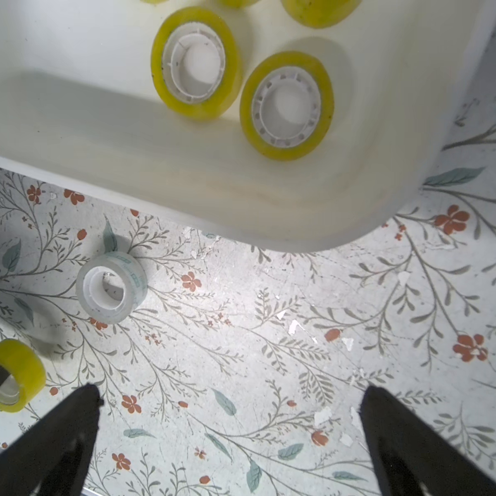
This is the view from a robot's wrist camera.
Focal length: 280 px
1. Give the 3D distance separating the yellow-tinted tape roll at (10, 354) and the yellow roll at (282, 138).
239 mm
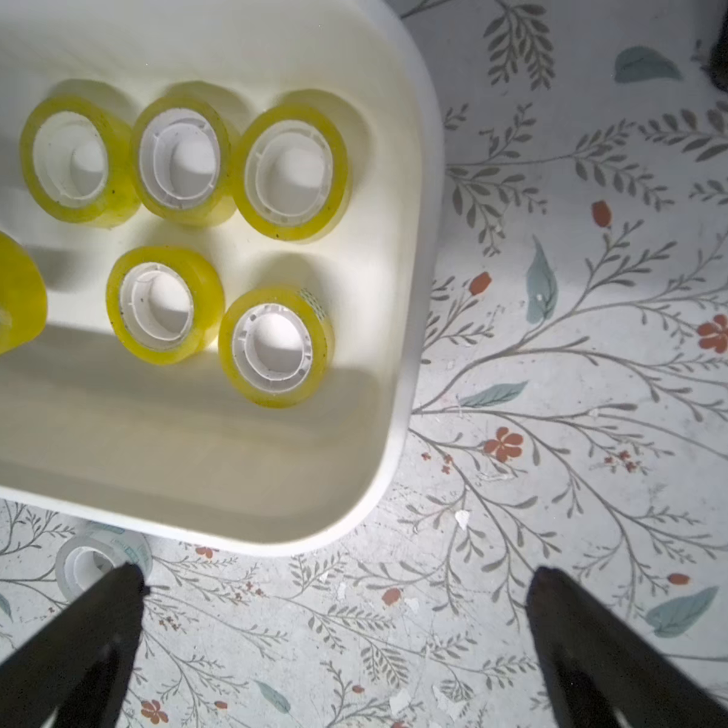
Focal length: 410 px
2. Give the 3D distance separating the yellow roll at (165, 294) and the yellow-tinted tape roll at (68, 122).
78 mm
